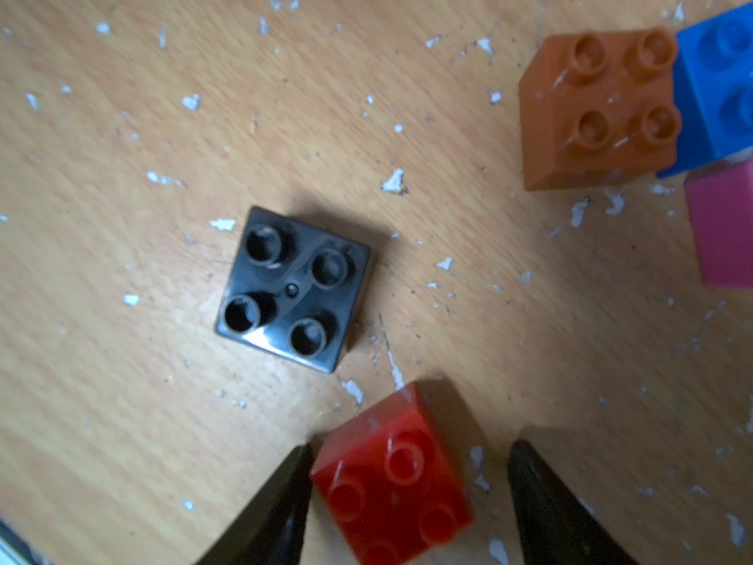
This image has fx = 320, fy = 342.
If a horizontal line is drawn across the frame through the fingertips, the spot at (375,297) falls above it.
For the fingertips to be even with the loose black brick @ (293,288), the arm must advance 0.006 metres.
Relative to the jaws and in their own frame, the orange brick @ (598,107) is 0.045 metres to the right, 0.088 metres up and 0.020 metres forward.
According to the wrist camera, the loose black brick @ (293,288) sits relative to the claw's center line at 0.051 metres up.
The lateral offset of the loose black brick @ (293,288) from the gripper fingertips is 0.028 metres to the left.
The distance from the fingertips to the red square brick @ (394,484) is 0.019 metres.
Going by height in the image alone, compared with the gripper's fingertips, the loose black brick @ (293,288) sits higher.
